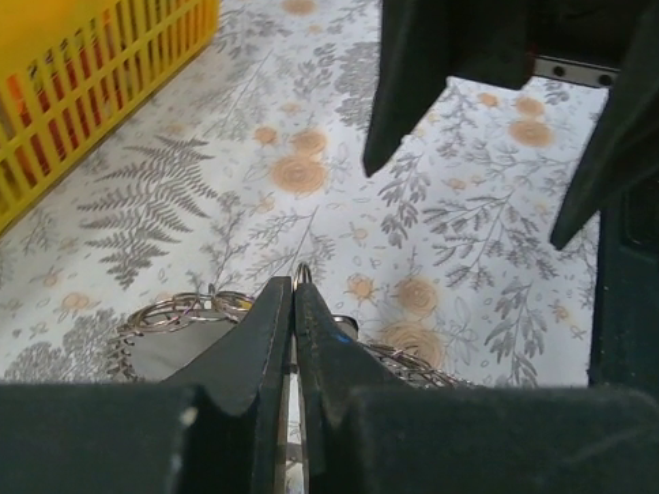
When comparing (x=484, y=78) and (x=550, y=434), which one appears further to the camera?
(x=484, y=78)

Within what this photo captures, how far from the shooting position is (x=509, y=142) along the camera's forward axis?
0.480 metres

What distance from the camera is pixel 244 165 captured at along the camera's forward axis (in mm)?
436

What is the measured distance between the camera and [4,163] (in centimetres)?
34.3

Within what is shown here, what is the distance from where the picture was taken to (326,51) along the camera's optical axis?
0.553 m

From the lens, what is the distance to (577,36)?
237 millimetres

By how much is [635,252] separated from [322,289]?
0.786 feet

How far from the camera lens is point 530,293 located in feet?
1.242

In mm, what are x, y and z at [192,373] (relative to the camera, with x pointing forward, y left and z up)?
(81, 21, -19)

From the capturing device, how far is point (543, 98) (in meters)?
0.526

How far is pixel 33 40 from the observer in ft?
1.037

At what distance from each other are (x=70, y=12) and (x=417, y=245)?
0.288m

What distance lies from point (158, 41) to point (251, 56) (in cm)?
11.0

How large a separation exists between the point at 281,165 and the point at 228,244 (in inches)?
3.61

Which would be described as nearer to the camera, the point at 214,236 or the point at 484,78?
the point at 484,78

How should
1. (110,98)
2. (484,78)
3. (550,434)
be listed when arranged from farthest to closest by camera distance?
1. (110,98)
2. (484,78)
3. (550,434)

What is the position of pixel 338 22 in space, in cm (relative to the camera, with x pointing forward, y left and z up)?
(59.2, -1.0, 25.3)

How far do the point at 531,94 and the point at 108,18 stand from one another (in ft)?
1.288

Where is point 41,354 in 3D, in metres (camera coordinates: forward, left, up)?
(0.319, 0.177, -0.066)

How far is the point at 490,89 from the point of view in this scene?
530mm

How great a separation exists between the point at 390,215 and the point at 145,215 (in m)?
0.186

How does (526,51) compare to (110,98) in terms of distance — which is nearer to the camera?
(526,51)

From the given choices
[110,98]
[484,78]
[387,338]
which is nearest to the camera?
[484,78]
